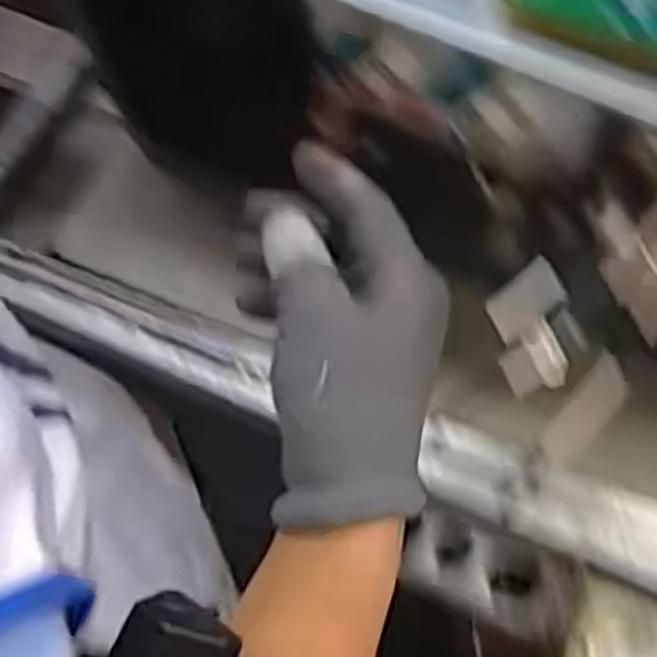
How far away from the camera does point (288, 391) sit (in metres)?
0.322

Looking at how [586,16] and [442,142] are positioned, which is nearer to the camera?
[586,16]

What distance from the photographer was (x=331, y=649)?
0.312 metres

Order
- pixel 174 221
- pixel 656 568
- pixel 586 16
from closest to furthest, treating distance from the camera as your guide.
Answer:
1. pixel 586 16
2. pixel 656 568
3. pixel 174 221

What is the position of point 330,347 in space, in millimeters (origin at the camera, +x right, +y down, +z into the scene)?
(1, 5, 319)

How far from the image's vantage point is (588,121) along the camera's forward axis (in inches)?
18.87

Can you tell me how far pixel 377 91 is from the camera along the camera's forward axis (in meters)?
0.594

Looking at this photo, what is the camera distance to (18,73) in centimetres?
108.5

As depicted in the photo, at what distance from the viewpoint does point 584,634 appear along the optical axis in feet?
1.869

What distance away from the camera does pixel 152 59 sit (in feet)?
2.267

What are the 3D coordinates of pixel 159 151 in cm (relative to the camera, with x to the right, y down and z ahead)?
(-13.4, -14.3, 70.1)

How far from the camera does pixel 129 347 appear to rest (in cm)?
68.4

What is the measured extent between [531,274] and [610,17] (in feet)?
0.496

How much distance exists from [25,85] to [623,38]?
90.9 centimetres

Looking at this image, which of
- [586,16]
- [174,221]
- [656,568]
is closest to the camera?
[586,16]

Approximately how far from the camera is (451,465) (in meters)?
0.621

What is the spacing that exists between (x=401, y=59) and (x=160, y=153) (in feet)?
0.825

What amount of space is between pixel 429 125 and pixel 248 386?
9.09 inches

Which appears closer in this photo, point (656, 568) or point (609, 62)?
point (609, 62)

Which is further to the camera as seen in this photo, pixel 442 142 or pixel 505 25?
pixel 442 142

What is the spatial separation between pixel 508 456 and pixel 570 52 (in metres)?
0.321

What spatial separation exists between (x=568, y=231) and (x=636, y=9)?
0.825 ft

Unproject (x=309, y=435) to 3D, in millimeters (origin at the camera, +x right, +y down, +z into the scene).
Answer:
(-6, 36, 323)
